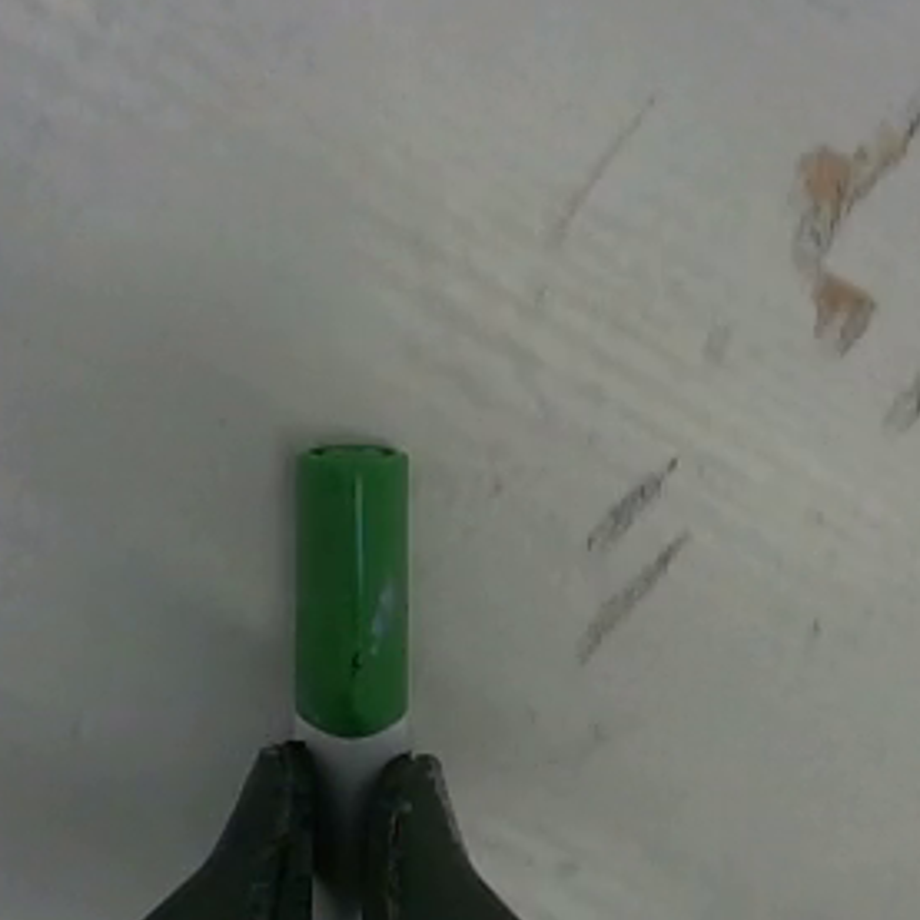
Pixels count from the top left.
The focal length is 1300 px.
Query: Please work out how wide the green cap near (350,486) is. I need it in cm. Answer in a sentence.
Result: To fit around the green cap near (350,486), the fingers should spread 1.2 centimeters.
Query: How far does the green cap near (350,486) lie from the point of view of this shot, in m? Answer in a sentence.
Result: From the viewpoint of this photo, the green cap near (350,486) is 0.137 meters away.
